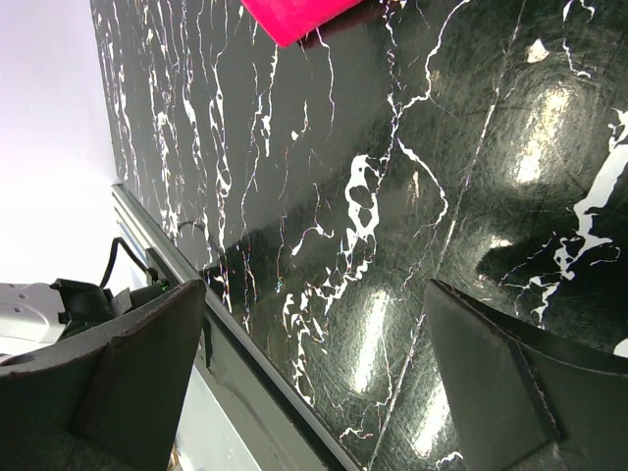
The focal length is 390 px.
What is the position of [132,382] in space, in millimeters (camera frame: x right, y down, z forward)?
(-45, 35, 92)

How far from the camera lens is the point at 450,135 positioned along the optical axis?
0.149 metres

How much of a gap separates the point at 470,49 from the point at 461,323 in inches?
3.77

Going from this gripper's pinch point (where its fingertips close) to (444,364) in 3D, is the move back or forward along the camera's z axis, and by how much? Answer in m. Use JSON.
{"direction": "back", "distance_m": 0.021}

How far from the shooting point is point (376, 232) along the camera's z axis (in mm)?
194

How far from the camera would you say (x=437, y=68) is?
0.147 m

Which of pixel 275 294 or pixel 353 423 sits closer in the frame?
pixel 353 423

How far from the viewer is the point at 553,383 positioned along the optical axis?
6.9 cm

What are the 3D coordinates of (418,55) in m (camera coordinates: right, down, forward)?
(0.040, -0.073, 0.152)

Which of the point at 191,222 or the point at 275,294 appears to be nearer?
the point at 275,294

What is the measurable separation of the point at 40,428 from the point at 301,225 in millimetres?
191

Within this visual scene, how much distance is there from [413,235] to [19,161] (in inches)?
25.88

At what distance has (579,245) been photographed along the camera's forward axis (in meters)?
0.123

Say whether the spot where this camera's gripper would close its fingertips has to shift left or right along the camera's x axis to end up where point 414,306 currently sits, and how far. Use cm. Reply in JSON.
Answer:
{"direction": "right", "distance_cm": 4.8}

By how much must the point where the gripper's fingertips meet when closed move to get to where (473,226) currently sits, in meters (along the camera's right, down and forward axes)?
(0.063, -0.025, 0.002)

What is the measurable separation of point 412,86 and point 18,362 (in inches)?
6.11

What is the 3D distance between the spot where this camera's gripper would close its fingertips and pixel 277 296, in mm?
150

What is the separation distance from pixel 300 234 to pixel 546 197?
14.9cm

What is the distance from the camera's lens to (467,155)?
0.146m

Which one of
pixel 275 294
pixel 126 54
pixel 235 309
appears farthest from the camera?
pixel 126 54

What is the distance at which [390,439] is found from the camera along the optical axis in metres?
0.226

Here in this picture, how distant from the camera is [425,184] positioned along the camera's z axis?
0.539 ft

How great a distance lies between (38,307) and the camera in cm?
37.7

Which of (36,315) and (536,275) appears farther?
(36,315)

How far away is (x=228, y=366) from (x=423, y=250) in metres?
0.308

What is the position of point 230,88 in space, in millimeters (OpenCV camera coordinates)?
(-63, -108, 274)

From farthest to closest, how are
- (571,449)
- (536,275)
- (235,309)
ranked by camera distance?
(235,309) → (536,275) → (571,449)
